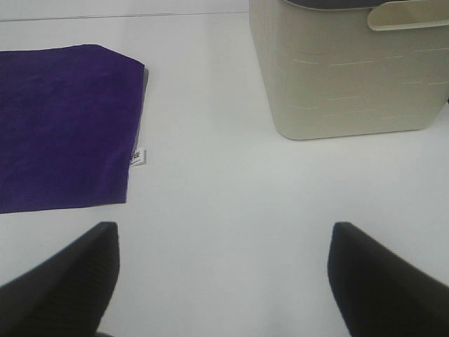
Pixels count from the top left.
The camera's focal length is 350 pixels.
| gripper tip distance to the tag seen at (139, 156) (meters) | 0.356 |
